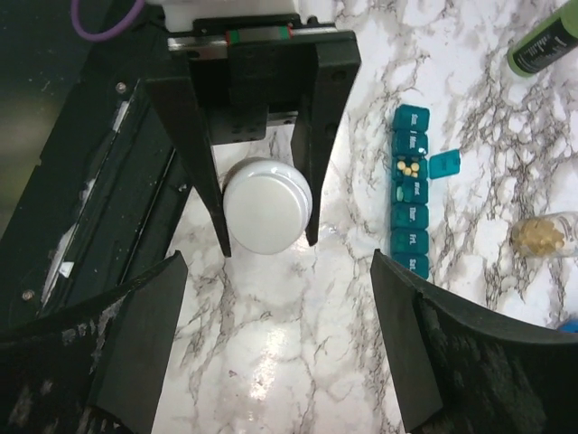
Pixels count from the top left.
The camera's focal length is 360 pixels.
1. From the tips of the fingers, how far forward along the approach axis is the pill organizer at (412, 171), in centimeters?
23.7 cm
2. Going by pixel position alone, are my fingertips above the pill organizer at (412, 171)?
no
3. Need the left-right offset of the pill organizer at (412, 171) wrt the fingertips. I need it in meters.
right 0.154 m
